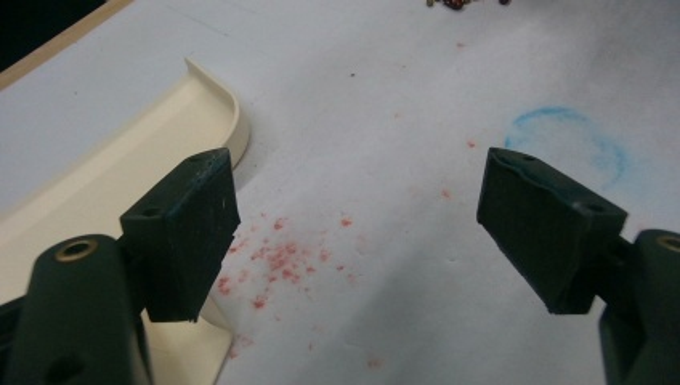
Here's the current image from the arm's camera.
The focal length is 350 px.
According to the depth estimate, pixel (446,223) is 14.5cm from the camera.
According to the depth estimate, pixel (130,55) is 28.4cm from the camera.
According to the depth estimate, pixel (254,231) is 16.6cm from the camera.
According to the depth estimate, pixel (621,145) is 14.5cm from the camera.
